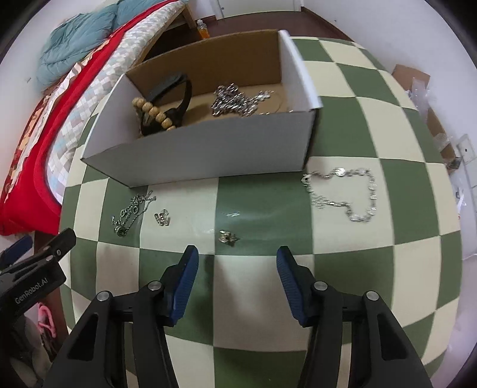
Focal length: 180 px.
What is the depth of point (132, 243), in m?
0.16
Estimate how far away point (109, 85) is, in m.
0.34
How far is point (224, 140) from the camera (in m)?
0.10
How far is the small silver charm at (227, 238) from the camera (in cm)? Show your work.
True size ~ 1.4 cm
Edges: (219, 235), (236, 241)
Size in the image = sqrt((236 - 219)**2 + (241 - 235)**2) = 18 px
Depth = focal length * true size / size in the image = 180 * 1.4 / 18 = 14.0 cm
